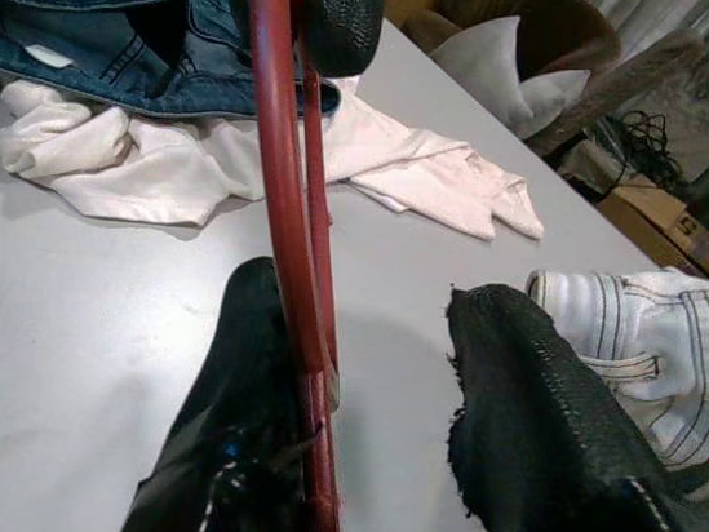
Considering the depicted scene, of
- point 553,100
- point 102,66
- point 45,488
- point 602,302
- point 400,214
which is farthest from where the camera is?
point 553,100

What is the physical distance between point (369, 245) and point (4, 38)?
0.280 metres

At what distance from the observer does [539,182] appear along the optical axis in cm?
66.3

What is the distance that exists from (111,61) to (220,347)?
0.353 metres

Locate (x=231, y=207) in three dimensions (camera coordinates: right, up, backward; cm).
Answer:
(-8.8, 4.2, -36.8)

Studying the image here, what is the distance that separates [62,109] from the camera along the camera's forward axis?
0.304 meters

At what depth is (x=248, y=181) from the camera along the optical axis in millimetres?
380

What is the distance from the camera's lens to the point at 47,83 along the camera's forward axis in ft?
1.016

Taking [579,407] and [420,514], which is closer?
[579,407]

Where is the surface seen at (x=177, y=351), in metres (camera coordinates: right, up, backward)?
(-0.096, -0.046, -0.280)

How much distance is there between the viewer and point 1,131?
287 mm

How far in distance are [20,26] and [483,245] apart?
401 mm

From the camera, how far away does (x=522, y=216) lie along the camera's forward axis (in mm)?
559

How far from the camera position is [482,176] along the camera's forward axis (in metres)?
0.567

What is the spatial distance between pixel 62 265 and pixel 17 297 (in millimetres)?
29

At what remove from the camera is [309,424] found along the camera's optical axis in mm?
68

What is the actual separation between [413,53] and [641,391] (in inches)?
24.55

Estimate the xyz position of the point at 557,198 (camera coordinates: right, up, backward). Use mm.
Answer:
(254, 86, -658)

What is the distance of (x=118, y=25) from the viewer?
1.138ft

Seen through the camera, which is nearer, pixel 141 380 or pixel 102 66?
pixel 141 380

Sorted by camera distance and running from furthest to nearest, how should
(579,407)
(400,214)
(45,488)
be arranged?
(400,214), (45,488), (579,407)

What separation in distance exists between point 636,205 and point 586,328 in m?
1.199

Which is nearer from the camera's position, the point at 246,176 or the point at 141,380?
the point at 141,380
